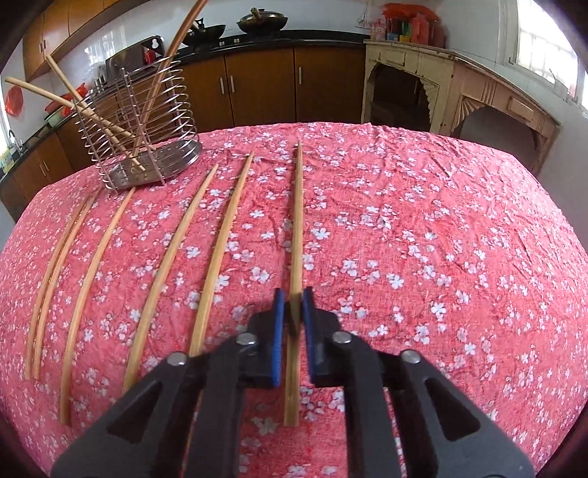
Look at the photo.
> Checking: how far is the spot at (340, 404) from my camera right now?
About 87 mm
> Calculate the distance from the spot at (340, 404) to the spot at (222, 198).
About 175 mm
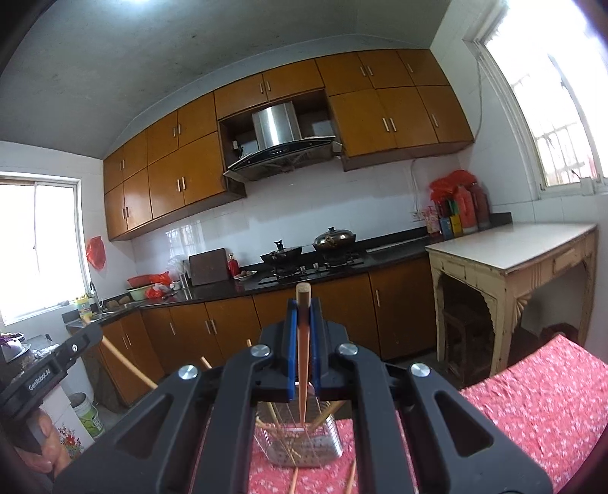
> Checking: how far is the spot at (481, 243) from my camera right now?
About 877 mm
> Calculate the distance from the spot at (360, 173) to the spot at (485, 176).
About 1054 mm
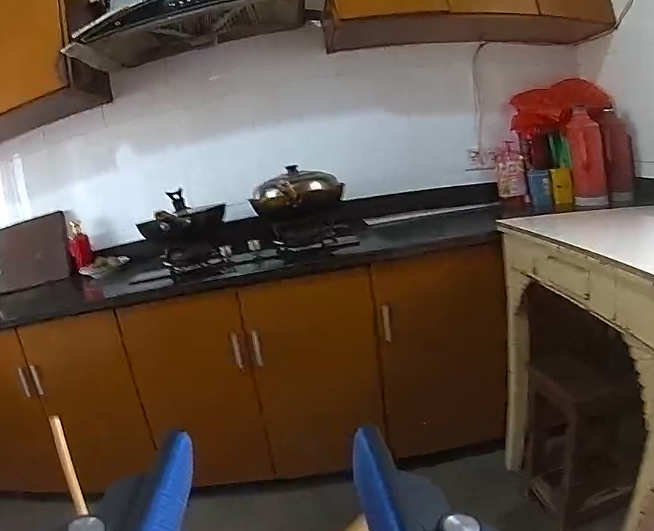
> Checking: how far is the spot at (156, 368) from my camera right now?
About 1276 mm
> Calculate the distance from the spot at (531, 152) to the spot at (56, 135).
About 1879 mm
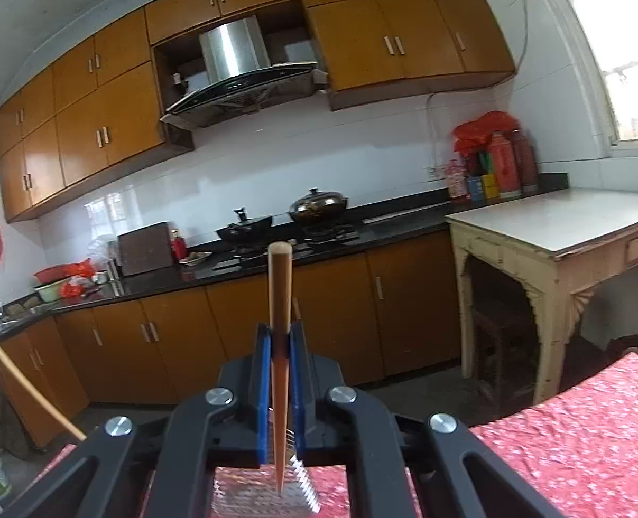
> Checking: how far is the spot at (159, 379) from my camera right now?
About 1510 mm
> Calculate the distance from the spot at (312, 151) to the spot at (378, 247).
About 779 mm
